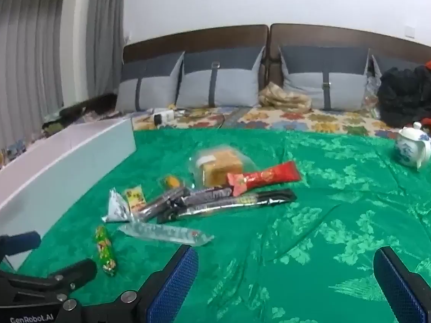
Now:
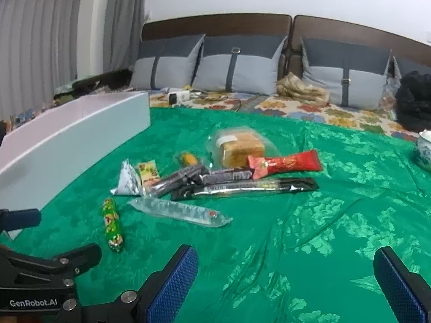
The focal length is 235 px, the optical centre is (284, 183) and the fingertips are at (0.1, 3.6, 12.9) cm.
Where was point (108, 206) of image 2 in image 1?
[100, 233]
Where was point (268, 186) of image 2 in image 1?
[247, 201]
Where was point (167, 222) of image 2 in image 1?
[155, 244]
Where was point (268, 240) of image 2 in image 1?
[247, 254]
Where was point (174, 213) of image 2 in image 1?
[160, 236]
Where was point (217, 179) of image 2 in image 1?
[198, 200]
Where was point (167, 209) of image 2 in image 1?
[154, 232]
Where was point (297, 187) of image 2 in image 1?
[276, 200]
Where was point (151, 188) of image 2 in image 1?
[138, 213]
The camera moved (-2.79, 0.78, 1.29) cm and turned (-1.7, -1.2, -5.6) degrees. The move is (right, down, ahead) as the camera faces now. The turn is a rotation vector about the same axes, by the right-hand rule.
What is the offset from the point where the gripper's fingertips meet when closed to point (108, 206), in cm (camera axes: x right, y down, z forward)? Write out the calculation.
Same point in image 1: (100, 233)
Lens distortion: too large to triangulate
Depth by eye ≈ 24.5 cm
Right of the camera ≈ -23.1 cm
Down from the camera ≈ 3.1 cm
From the fingertips = (right, down, depth) − fingertips = (-23.1, 3.1, 24.5) − (0.1, 3.6, 12.9) = (-23.2, -0.5, 11.6) cm
Between the fingers? no
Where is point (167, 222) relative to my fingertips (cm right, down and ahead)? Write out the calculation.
Same point in image 1: (155, 244)
Lens distortion: too large to triangulate
Depth by eye ≈ 26.9 cm
Right of the camera ≈ -14.8 cm
Down from the camera ≈ 5.0 cm
From the fingertips = (right, down, depth) − fingertips = (-14.8, 5.0, 26.9) − (0.1, 3.6, 12.9) = (-14.9, 1.4, 14.0) cm
Between the fingers? no
